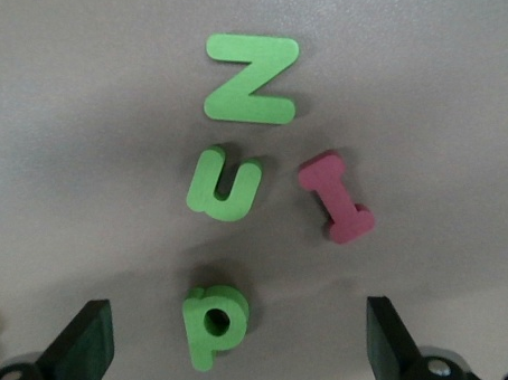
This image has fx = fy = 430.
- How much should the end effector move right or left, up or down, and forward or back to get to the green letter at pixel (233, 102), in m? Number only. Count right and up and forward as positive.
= -0.002, +0.077, -0.004
